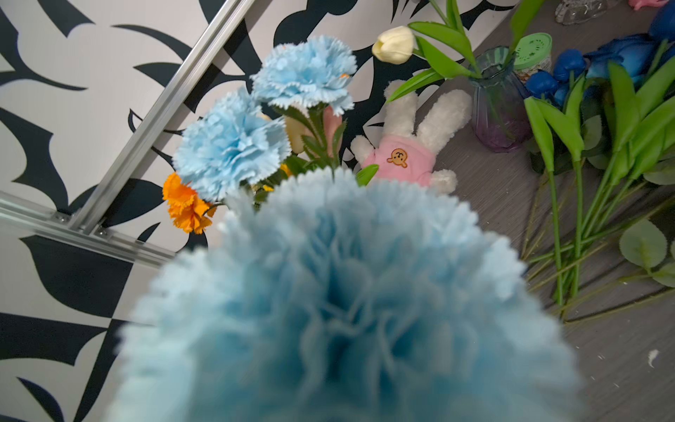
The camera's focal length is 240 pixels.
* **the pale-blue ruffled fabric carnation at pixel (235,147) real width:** 5.8 cm
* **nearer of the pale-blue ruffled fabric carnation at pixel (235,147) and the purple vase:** the pale-blue ruffled fabric carnation
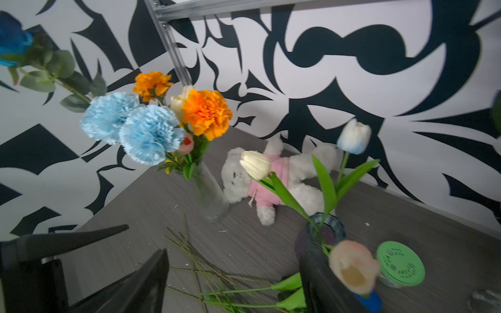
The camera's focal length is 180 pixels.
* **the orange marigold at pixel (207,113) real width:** 6.7 cm
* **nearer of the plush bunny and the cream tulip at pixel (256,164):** the cream tulip
